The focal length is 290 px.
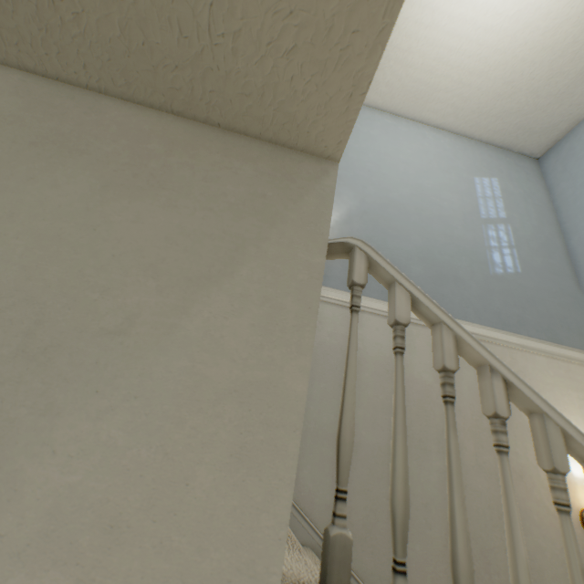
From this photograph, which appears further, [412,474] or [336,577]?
[412,474]

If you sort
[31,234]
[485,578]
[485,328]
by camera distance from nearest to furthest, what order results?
1. [31,234]
2. [485,578]
3. [485,328]

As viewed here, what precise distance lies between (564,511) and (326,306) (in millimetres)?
1551

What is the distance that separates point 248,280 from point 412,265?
205 cm

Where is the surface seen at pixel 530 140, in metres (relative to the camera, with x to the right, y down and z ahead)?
(2.72, -1.73, 3.33)

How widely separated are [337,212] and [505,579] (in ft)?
8.39

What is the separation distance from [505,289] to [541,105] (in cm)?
211

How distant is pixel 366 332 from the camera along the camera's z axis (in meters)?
2.07

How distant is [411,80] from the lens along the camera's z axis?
9.91 feet

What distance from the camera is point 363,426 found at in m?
1.79

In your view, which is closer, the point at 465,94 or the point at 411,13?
the point at 411,13

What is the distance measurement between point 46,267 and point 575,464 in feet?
9.84

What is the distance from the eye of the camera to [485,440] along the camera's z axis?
1.90m

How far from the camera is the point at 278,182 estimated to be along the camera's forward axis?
34.1 inches

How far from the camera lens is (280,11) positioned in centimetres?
64

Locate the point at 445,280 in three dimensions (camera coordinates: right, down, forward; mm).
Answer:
(1274, -95, 2420)

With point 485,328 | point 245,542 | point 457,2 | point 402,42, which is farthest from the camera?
point 402,42

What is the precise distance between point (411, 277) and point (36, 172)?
90.6 inches

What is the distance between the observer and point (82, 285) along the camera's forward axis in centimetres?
62

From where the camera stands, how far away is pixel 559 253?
285 cm

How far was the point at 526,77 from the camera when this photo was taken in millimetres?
2832

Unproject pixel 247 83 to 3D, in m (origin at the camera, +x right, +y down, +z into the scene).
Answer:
(-0.12, -0.56, 0.79)

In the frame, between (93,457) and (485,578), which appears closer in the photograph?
(93,457)
